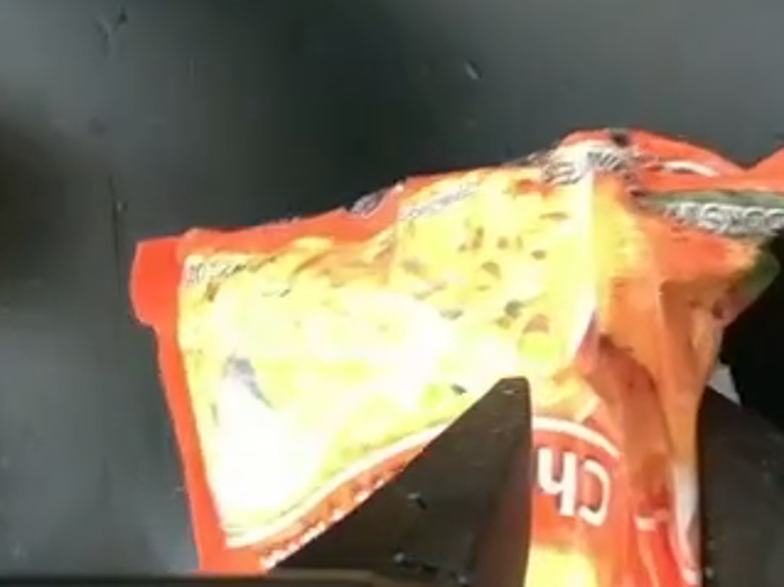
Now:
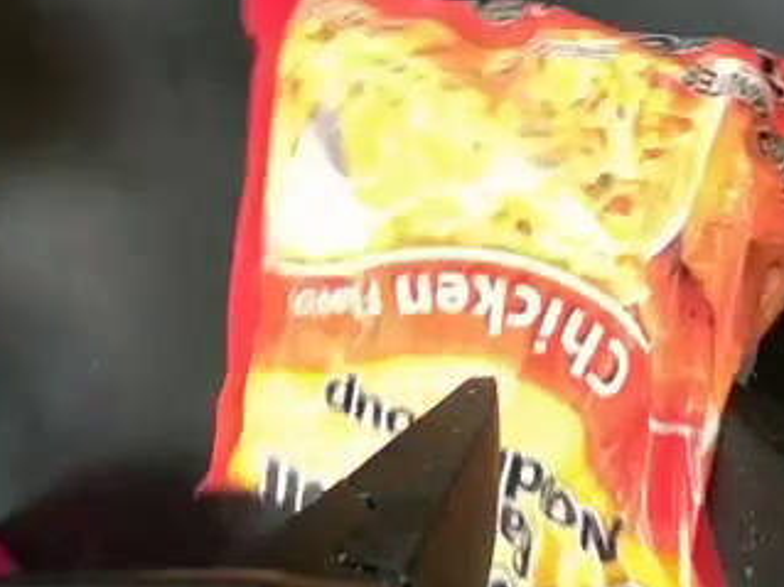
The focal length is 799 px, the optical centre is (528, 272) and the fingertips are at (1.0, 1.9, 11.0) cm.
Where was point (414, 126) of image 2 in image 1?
[318, 338]
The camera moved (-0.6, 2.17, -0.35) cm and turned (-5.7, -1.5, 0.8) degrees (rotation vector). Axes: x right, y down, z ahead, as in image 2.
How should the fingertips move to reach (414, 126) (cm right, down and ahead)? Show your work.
Same point in image 1: (318, 338)
Lens distortion: small
Corrected for the turn = (318, 338) rotated by (5.7, 1.5, -0.8) degrees = (341, 261)
Parallax in y = 261 - 126 = 135 px
Pixels from centre = 261 - 272 = -11 px
Depth = (focal length · move down - pixels from centre · move ahead) / parallax = (799 · 2.17 - (-11) · (-0.35)) / 135 = (1733.83 - 3.85) / 135 = 1729.98 / 135 = 12.8 cm
Right of the camera = (x - centre x) · depth / focal length = (414 - 528) · 12.8 / 799 = -1.8 cm
Down from the camera = (y - centre y) · depth / focal length = (126 - 272) · 12.8 / 799 = -2.3 cm
Offset = (right, down, depth) - fingertips = (-1.8, -2.3, 12.8) - (1.0, 1.9, 11.0) = (-2.8, -4.2, 1.8) cm
Would the fingertips close on that exact spot? no
